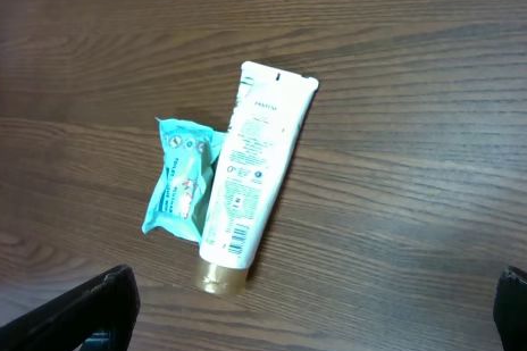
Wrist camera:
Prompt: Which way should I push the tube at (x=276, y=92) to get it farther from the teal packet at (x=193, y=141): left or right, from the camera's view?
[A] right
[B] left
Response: [A]

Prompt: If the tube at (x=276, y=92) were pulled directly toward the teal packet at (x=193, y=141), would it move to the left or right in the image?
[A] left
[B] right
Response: [A]

